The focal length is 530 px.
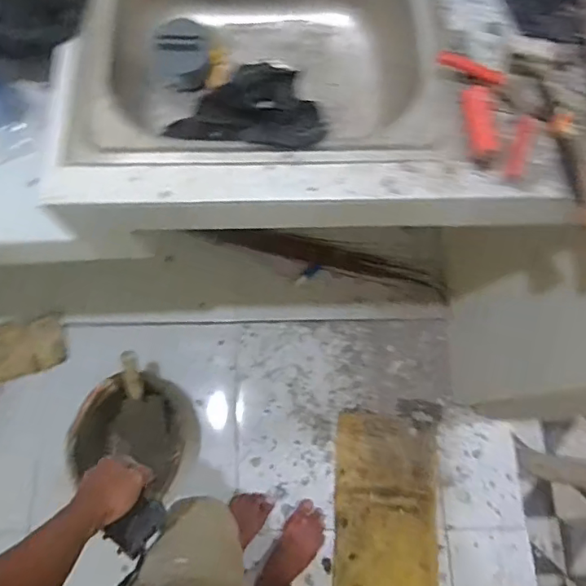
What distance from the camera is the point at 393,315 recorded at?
4.748 ft

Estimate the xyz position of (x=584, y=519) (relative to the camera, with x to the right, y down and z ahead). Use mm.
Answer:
(735, 568, 1450)

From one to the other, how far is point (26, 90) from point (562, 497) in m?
1.533

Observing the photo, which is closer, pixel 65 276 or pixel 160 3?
pixel 160 3

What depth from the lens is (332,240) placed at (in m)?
1.439

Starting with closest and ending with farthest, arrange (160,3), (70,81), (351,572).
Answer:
(70,81) < (160,3) < (351,572)

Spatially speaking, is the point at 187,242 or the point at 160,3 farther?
the point at 187,242

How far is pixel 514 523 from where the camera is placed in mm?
1375

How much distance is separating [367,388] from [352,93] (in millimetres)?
836

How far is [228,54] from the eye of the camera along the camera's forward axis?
0.801 m

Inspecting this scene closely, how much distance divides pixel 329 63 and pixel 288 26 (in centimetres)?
9.3

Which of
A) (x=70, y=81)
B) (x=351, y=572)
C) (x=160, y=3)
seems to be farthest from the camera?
(x=351, y=572)

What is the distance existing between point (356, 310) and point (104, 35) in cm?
98.5

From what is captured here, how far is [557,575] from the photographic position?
141.4cm

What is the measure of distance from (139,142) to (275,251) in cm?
80.8

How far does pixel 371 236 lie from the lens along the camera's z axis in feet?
4.701

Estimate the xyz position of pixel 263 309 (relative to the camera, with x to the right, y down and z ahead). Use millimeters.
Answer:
(-83, 43, 1464)

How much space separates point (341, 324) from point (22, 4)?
106.1 cm

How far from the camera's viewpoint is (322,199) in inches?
24.42

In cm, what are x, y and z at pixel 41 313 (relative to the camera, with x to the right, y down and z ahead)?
(-66.3, 5.3, 135.5)

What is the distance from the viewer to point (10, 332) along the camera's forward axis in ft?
4.395

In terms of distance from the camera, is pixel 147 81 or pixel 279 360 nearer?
pixel 147 81

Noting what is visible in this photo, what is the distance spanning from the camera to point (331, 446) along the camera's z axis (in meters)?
1.386
